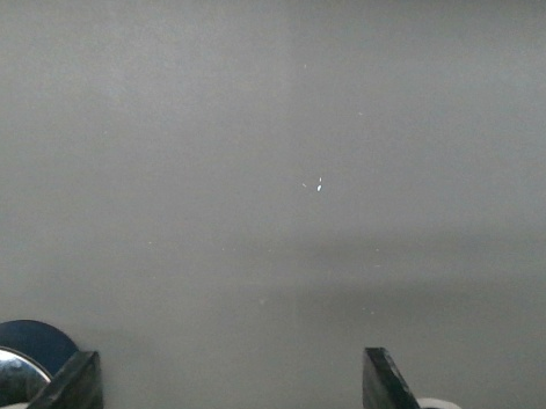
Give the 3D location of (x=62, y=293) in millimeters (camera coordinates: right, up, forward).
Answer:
(-276, -117, 576)

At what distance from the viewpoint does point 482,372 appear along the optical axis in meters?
0.614

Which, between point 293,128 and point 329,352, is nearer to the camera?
point 293,128

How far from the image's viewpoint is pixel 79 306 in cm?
57.9

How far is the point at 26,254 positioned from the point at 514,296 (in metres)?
0.640

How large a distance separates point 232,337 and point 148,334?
0.363 feet

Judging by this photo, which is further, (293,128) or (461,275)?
(461,275)

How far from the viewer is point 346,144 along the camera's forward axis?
558 millimetres

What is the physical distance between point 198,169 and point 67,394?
44.6 cm

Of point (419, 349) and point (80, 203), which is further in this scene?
point (419, 349)

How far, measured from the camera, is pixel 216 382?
23.72 inches

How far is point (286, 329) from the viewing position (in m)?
0.594

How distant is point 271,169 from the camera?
560 mm

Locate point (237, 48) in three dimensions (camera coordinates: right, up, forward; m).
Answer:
(-0.043, 0.186, 0.534)

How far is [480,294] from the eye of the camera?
0.596m

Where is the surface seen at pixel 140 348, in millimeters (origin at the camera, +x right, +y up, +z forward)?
(-177, -192, 591)

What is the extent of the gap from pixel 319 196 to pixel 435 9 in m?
0.259

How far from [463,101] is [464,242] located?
17.9 cm

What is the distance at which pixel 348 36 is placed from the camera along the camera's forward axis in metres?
0.536

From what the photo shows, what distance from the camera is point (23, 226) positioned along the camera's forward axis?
56.0cm

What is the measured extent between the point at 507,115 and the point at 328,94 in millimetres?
223
